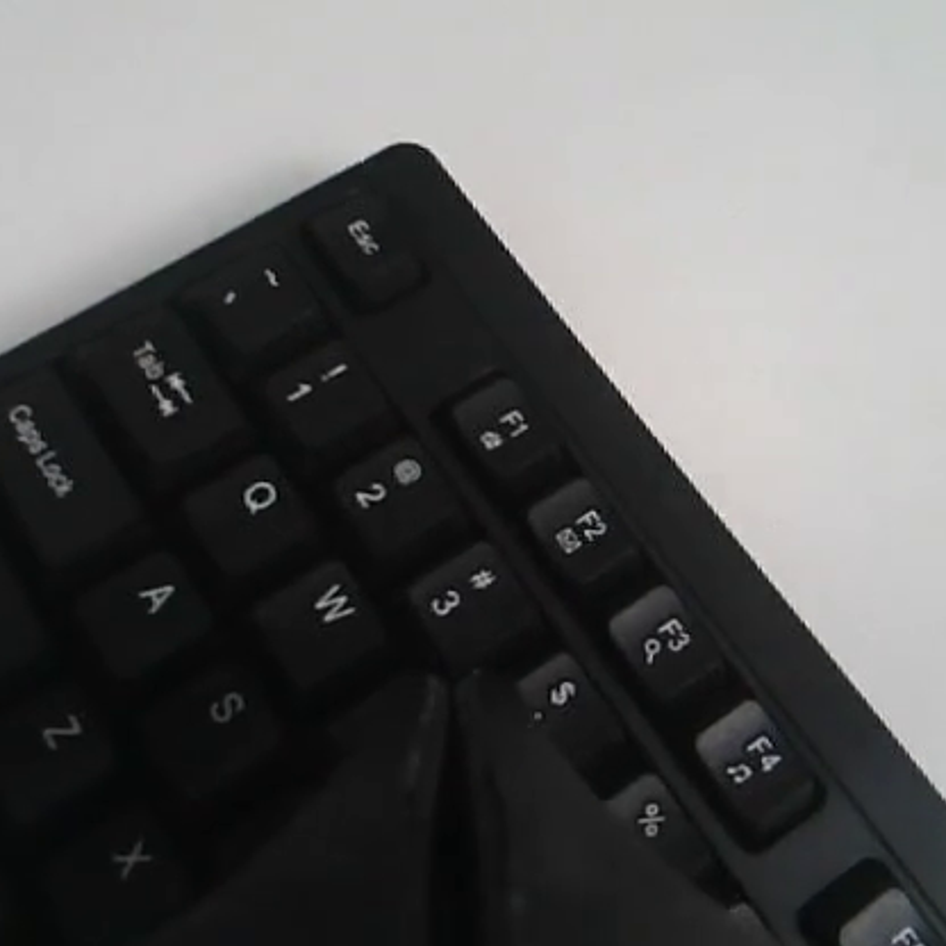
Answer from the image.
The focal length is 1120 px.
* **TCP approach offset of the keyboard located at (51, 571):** 4.0 cm
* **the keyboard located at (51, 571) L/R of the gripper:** left
